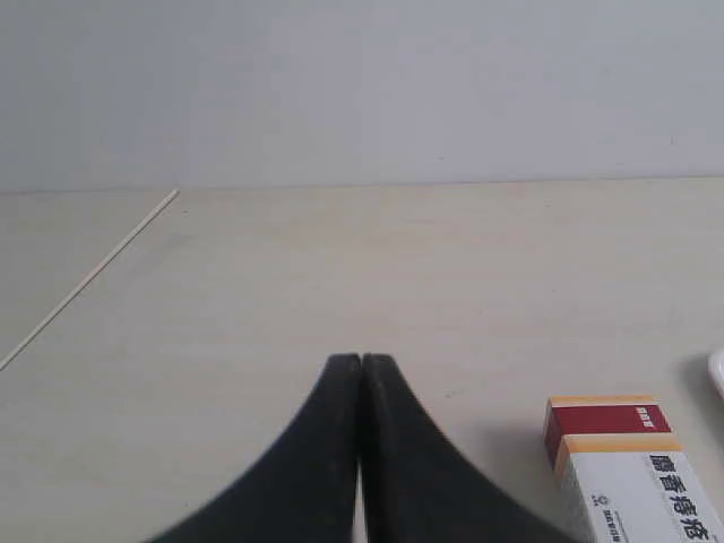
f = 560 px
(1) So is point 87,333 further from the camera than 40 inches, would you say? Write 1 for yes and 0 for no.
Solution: 0
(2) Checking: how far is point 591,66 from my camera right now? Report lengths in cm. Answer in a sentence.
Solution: The depth of point 591,66 is 54.8 centimeters.
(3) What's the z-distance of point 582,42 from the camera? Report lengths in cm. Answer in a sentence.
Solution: Looking through the camera, point 582,42 is about 53.7 centimeters away.
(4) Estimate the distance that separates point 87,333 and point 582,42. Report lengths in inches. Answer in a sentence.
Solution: Point 87,333 and point 582,42 sit about 20.4 inches from each other.
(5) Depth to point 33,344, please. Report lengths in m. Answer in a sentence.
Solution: From the viewpoint of this photo, point 33,344 is 0.459 meters away.
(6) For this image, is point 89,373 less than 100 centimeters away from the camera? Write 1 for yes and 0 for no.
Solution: 1
